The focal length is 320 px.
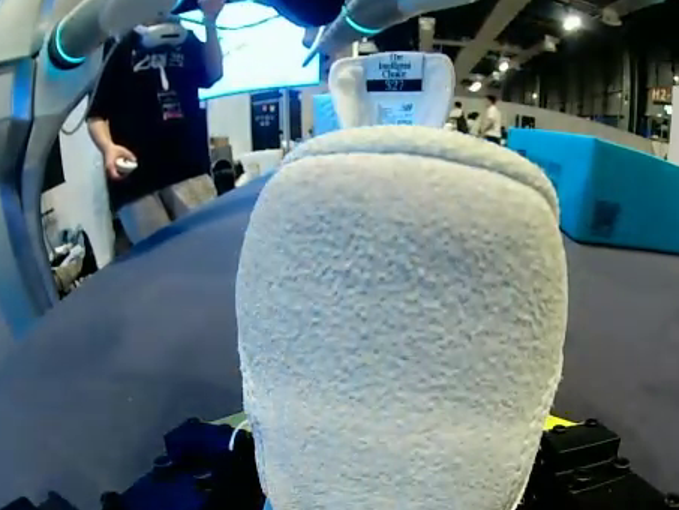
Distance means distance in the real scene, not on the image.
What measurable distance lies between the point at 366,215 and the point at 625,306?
0.28 metres

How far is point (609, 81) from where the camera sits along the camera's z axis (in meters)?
3.96

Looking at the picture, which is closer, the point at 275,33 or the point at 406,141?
the point at 406,141

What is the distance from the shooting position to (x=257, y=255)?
0.05 meters

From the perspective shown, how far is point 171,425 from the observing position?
13.3 centimetres

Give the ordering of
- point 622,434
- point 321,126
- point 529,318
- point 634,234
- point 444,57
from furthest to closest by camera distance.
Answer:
1. point 321,126
2. point 634,234
3. point 444,57
4. point 622,434
5. point 529,318

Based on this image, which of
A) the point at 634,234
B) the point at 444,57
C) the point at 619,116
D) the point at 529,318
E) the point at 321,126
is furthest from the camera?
the point at 619,116

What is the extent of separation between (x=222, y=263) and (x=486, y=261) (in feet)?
1.05

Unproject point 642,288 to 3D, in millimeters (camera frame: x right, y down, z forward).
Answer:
(304, 24, 210)

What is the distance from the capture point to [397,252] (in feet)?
0.15

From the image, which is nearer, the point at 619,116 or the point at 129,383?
the point at 129,383

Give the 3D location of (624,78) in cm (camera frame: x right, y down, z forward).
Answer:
(539.4, -392.0, 364.5)

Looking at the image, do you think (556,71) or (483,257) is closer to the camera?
(483,257)

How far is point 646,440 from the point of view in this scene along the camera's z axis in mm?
79

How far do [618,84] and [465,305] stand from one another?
24.735 ft

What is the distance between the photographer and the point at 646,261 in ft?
0.86

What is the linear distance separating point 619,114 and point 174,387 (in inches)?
291.92

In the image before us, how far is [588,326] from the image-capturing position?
17.4 centimetres

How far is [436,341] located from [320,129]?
338.1 cm

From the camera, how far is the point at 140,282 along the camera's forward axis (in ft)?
0.99

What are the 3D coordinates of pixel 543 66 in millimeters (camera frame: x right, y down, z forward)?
(4279, -4493, 5117)

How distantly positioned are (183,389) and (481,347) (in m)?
0.18

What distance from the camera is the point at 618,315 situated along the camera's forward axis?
0.586 feet
